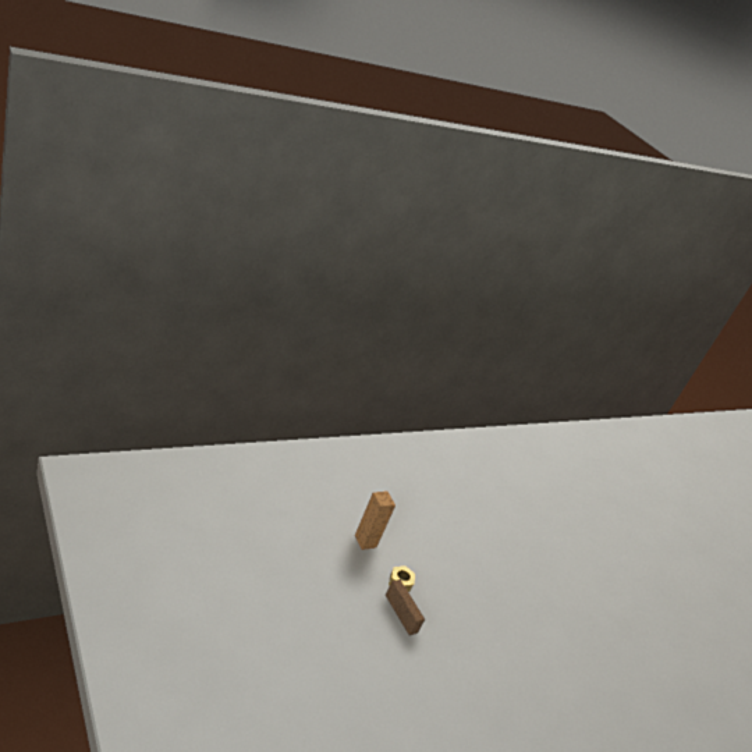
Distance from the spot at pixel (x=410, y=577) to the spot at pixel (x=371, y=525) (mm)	71
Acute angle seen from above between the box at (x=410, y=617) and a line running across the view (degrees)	61
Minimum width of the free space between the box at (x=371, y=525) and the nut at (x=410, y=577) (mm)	39
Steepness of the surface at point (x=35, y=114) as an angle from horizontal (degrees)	90
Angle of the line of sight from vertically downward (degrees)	57
